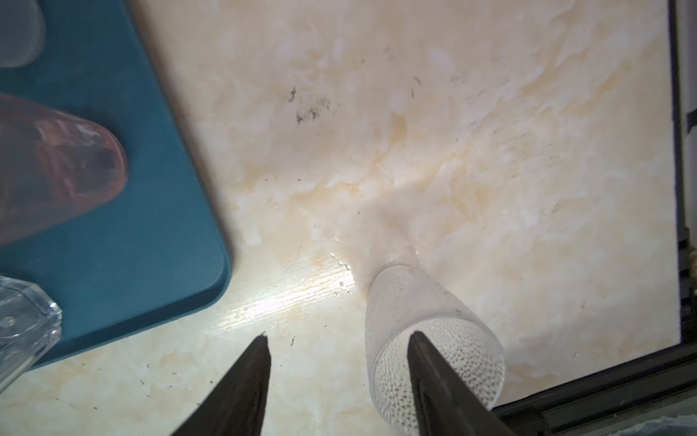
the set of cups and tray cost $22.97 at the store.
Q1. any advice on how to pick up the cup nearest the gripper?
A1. grip it gently by the wall and lift it straight up so it doesn't tip or get squashed.

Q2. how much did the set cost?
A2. $22.97

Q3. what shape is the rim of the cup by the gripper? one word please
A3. round

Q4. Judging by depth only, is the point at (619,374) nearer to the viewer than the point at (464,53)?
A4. no

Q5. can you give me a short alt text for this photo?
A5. a black gripper reaches toward a whitish cup on a marbled surface, with a blue tray of cups off to the left.

